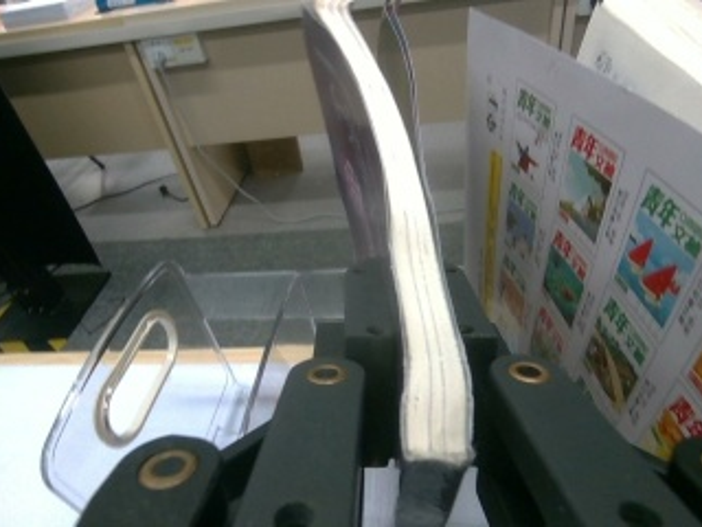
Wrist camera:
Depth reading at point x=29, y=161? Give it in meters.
Approx. 1.23 metres.
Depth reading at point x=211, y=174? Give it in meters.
Approx. 1.73 metres.
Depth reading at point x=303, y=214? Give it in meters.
Approx. 1.75 metres.
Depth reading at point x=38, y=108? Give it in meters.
Approx. 1.53 metres.
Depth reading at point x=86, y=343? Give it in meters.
Approx. 1.38 metres.
